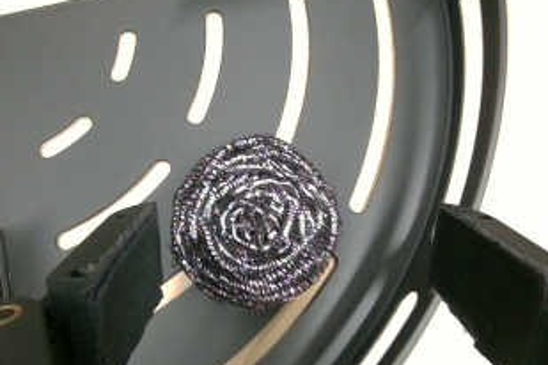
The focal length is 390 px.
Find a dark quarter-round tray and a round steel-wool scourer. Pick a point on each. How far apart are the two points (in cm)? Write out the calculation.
Dark quarter-round tray: pixel (46, 69), depth ≈ 17.5 cm
Round steel-wool scourer: pixel (256, 218), depth ≈ 12.3 cm
Gap across the image ≈ 11.7 cm
Depth gap = 17.5 - 12.3 = 5.2 cm
Total distance = √(gap across the image² + depth gap²) = √(11.7² + 5.2²) = 12.8 cm
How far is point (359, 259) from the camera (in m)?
0.16
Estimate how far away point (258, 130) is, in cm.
17.2
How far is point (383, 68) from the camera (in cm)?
17.9
